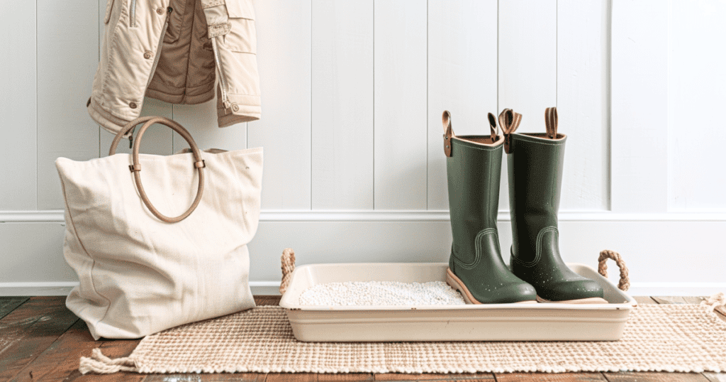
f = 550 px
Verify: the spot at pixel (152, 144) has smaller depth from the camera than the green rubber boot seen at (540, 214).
nope
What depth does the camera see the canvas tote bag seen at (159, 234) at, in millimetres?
~944 mm
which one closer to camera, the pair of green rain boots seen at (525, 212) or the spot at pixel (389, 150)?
the pair of green rain boots seen at (525, 212)
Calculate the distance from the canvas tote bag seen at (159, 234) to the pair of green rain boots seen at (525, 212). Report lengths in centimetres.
~65.6 cm
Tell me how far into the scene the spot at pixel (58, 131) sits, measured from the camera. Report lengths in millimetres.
~1214 mm
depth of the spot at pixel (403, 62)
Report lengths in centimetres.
~121.9 cm
